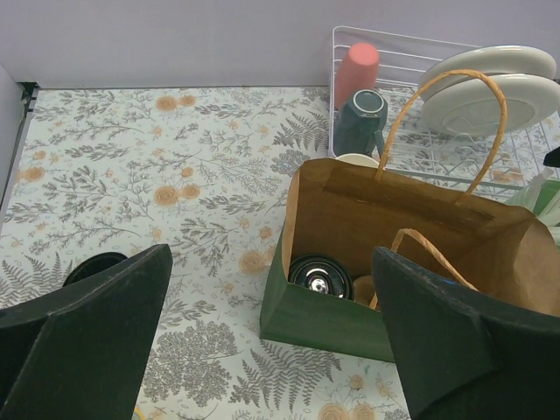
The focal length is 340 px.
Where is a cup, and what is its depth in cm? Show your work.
Location: (356, 73)
Opposite edges: (335, 76), (376, 76)
Span in the image = 376 - 335 = 41 px
Physical span ≈ 7.1 cm
Distance = focal length × physical span / span in the image = 340 × 7.1 / 41 = 58.9 cm
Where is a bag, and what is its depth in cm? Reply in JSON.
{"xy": [346, 209], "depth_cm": 33.9}
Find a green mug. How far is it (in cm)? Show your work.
Location: (360, 122)
Opposite edges: (335, 122), (385, 122)
Span in the image = 385 - 335 = 50 px
Physical span ≈ 7.7 cm
Distance = focal length × physical span / span in the image = 340 × 7.7 / 50 = 52.4 cm
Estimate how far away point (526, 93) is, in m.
0.494
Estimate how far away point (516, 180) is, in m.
0.645
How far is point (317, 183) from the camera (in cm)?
31.2
